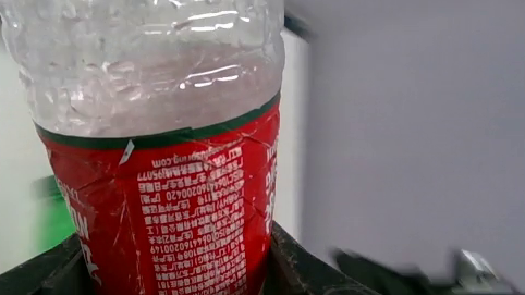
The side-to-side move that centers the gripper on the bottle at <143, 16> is 5 mm to the left.
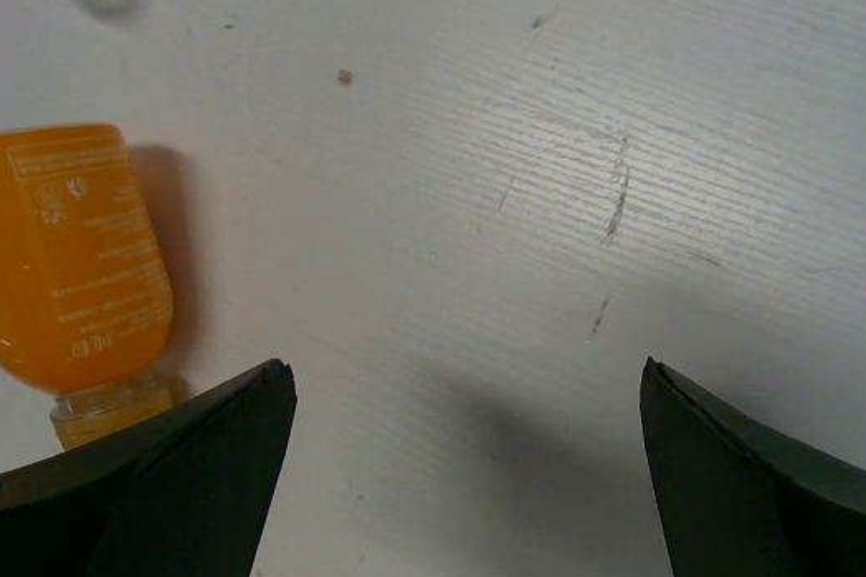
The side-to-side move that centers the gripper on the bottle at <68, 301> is 131 mm to the left.
